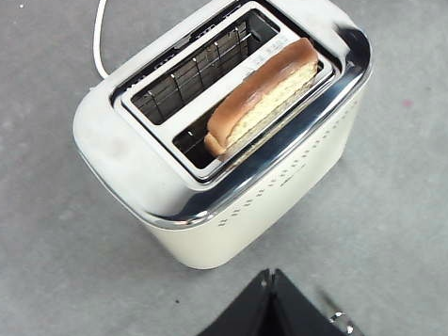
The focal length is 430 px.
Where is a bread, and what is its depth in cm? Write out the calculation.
Pixel: (289, 70)
Endpoints: (204, 138), (315, 51)
Size in pixels = √((315 − 204)² + (138 − 51)²) = 141 px
Actual size ≈ 10.8 cm
Distance from the camera = focal length × actual size ÷ size in pixels = 430 × 10.8 ÷ 141 = 32.9 cm
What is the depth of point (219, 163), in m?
0.326
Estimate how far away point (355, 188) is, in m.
0.516
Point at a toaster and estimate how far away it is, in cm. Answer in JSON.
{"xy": [205, 205], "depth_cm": 31.6}
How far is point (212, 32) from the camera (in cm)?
37.6
